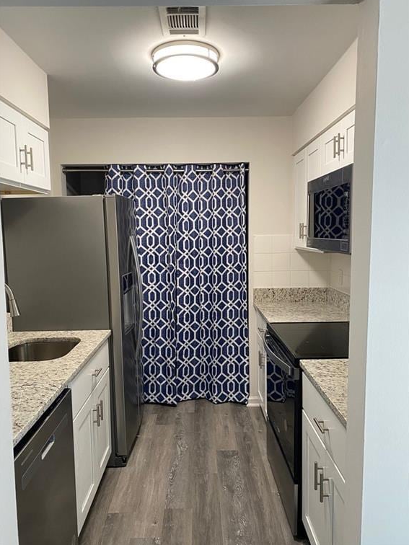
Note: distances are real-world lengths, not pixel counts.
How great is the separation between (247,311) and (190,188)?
1190 millimetres

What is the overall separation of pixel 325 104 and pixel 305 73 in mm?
224

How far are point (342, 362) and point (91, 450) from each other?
54.6 inches

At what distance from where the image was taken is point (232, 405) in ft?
12.4

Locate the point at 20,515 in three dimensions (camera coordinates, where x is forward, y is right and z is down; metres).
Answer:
(1.32, -0.57, 0.75)

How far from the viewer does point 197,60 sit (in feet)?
7.13

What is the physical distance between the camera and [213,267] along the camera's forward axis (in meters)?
3.77

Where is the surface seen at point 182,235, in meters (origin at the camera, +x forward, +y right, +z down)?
(3.75, -0.20, -0.33)

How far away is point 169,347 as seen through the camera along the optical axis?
12.4 feet

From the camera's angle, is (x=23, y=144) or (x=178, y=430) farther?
(x=178, y=430)

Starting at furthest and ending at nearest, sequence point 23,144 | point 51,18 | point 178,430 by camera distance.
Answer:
1. point 178,430
2. point 23,144
3. point 51,18

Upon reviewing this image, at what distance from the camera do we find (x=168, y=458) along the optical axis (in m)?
2.90

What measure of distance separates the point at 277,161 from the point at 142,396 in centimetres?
231

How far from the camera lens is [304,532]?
2103mm

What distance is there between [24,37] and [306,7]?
128 centimetres

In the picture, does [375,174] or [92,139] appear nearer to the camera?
[375,174]

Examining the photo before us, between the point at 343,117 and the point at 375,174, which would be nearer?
the point at 375,174

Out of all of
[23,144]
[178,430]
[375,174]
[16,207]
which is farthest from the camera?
[178,430]

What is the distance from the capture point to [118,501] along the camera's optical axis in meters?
2.44

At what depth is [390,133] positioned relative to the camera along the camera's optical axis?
3.07ft

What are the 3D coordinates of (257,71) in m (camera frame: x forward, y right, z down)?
(2.48, 0.31, -1.18)

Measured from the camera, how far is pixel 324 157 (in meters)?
2.66

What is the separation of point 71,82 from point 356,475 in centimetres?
259
